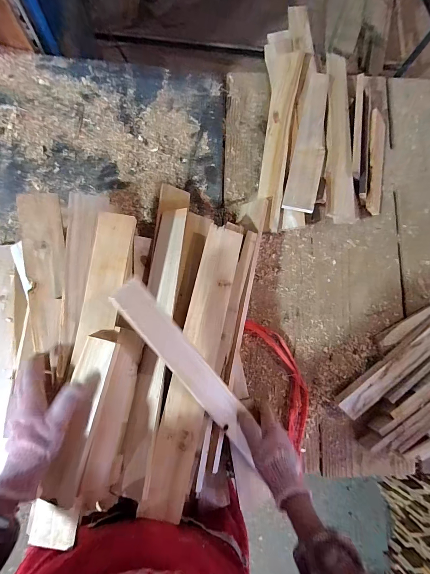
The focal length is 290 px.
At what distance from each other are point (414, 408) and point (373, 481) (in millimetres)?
752

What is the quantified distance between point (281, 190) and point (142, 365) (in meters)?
0.472

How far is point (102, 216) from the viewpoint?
1.658ft

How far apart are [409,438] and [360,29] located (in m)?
1.603

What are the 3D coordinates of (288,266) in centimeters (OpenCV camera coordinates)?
(17.3, -4.7, 67.4)

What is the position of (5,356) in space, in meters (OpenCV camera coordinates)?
(-0.412, 0.137, 0.564)

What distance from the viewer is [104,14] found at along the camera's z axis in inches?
53.24

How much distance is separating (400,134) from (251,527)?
4.854 ft

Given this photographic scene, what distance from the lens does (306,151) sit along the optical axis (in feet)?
2.126

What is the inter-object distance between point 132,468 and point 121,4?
1898 mm

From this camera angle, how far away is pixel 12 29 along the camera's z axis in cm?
63.9

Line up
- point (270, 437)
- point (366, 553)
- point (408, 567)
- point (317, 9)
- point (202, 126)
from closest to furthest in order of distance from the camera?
point (270, 437) → point (202, 126) → point (408, 567) → point (366, 553) → point (317, 9)

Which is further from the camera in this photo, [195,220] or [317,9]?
[317,9]

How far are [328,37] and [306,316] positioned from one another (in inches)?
52.68

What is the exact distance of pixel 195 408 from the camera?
1.567ft

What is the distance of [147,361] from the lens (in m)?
0.496

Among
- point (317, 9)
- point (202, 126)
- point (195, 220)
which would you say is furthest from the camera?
point (317, 9)

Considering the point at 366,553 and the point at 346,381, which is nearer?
the point at 346,381

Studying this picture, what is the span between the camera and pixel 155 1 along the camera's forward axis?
1399mm

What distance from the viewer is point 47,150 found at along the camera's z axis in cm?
66.4

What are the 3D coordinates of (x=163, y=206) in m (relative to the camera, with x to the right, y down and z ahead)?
(-0.111, -0.172, 0.612)

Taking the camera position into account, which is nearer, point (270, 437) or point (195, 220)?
point (270, 437)

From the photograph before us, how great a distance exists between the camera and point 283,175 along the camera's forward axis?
649 mm
